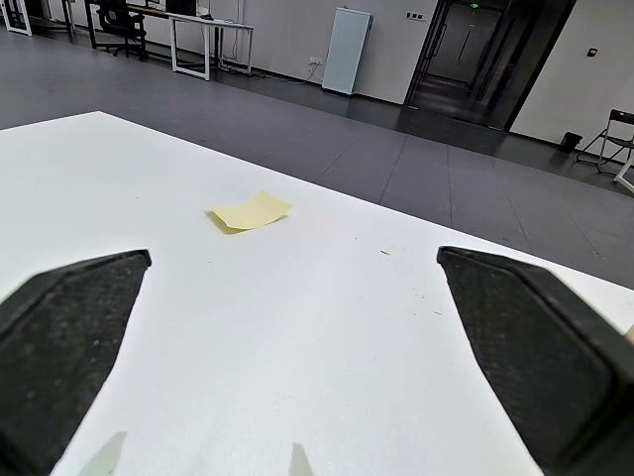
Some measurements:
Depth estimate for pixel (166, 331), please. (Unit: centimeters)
From where the picture was taken, pixel (166, 331) is about 20.7 centimeters away.
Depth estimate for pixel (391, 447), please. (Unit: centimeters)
From where the picture was taken, pixel (391, 447) is about 17.3 centimeters away.
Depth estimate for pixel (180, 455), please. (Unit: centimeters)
From where the picture was taken, pixel (180, 455) is about 15.1 centimeters away.
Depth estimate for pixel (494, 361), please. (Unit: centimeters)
From where the picture was taken, pixel (494, 361) is about 7.2 centimeters away.
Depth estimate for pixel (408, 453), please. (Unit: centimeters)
From where the picture was taken, pixel (408, 453) is about 17.1 centimeters away.
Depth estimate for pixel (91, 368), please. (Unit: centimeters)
From where the picture was taken, pixel (91, 368) is about 7.2 centimeters away.
